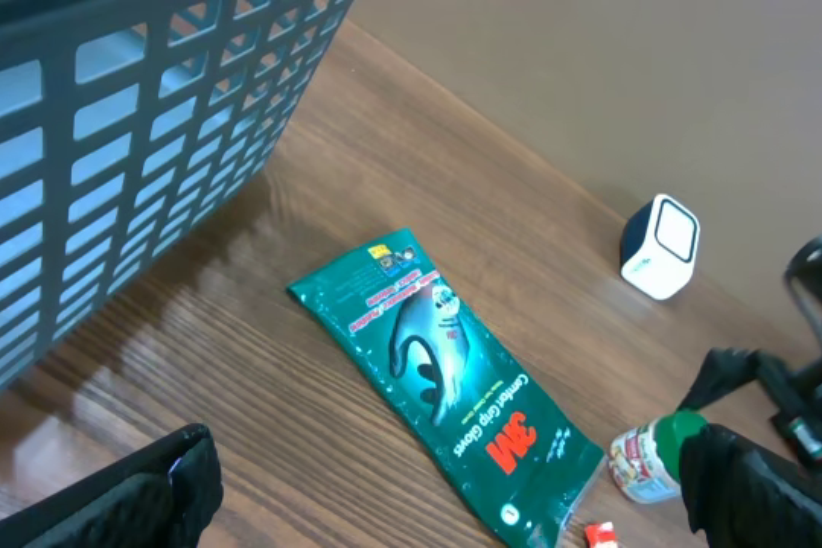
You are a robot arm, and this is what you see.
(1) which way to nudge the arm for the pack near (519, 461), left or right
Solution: right
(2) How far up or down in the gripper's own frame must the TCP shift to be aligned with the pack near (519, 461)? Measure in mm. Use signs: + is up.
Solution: -248
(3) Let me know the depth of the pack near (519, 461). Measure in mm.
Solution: 410
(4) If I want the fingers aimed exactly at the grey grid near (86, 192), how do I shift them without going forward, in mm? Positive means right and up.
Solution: (-152, +14)
